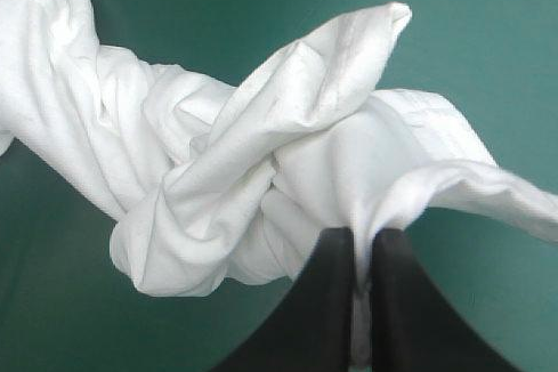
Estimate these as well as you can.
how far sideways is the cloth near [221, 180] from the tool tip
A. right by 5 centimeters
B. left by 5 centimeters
B

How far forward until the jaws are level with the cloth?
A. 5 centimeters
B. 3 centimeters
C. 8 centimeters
C

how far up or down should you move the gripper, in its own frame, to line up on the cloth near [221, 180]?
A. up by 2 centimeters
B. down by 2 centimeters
B

